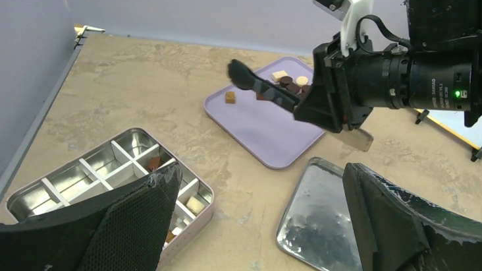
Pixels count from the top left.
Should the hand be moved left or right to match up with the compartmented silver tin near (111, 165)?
left
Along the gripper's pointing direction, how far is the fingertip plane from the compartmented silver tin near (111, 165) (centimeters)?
15.6
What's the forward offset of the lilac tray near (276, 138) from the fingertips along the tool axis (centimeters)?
27.2
